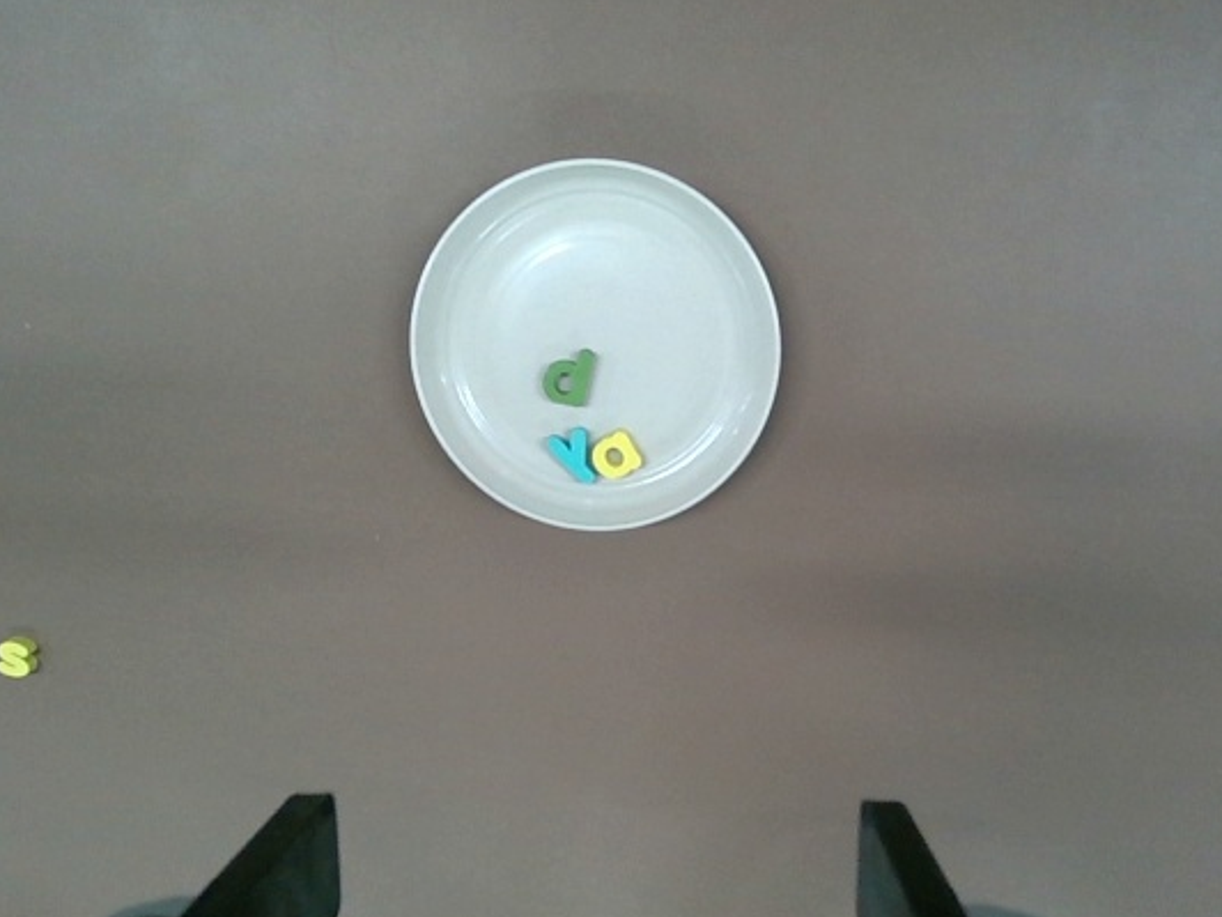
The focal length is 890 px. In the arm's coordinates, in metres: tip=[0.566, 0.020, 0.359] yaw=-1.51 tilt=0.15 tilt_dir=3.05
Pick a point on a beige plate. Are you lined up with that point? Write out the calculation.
Beige plate: pixel (499, 286)
Going straight down, the gripper lands at: (654, 435)
Error right in the picture ≈ -0.083 m
Error up in the picture ≈ 0.083 m
Picture right, in the arm's axes = (cos(yaw), sin(yaw)) = (cos(-1.51), sin(-1.51)) = (0.061, -0.998)
Picture up, in the arm's axes = (-sin(yaw), cos(yaw)) = (0.998, 0.061)
Move = error right × picture right + error up × picture up = -0.083 × (0.061, -0.998) + 0.083 × (0.998, 0.061) = (0.078, 0.088) m
Goal = tip + move = (0.566, 0.020) + (0.078, 0.088) = (0.644, 0.108) m
Distance to move = √(0.078² + 0.088²) = 0.118 m
Lined up (within 0.02 m)? 0.118 ≥ 0.02, so no
